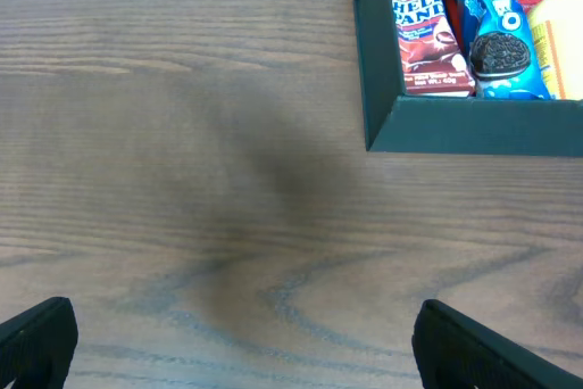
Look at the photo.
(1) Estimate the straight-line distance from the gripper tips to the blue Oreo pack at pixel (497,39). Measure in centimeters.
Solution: 29.7 cm in a straight line.
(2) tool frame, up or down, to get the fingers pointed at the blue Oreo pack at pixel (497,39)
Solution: For pointing at the blue Oreo pack at pixel (497,39), the required vertical shift in gripper coordinates is up.
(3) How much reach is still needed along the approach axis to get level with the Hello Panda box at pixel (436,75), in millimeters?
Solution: About 223 mm.
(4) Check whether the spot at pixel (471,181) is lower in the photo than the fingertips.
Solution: Nope.
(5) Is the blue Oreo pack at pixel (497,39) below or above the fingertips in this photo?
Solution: In the photo, the blue Oreo pack at pixel (497,39) is above the fingertips.
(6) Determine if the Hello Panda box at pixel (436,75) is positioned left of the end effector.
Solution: Nope
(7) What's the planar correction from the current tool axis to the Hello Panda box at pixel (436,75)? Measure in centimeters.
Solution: Go 15.1 cm to the right and 2.5 cm up.
